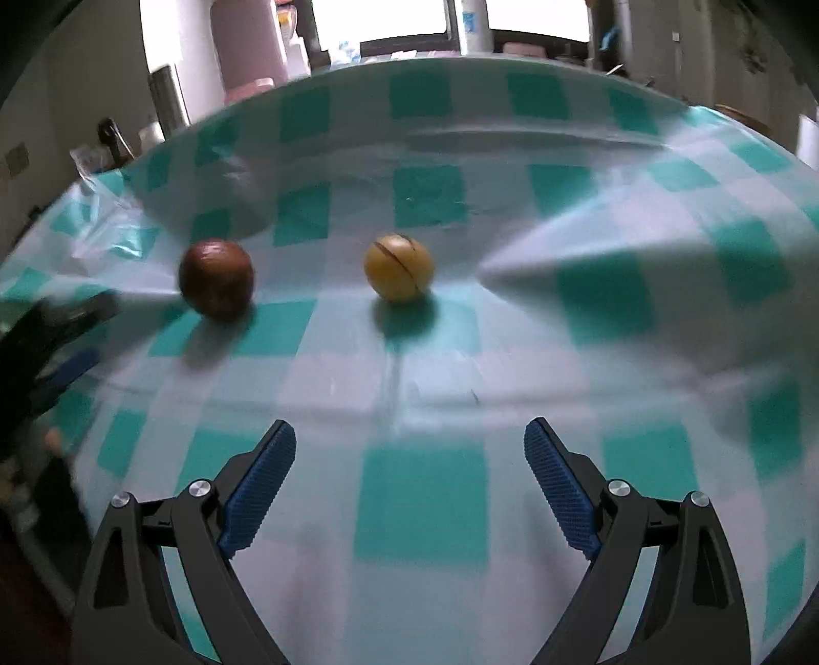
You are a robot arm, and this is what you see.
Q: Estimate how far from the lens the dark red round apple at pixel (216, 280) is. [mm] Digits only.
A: 181
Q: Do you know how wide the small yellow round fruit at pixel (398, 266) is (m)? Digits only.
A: 0.041
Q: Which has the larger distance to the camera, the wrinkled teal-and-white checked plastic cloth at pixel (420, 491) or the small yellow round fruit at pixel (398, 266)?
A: small yellow round fruit
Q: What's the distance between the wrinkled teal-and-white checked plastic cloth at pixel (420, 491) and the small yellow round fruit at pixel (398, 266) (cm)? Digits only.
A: 12.3
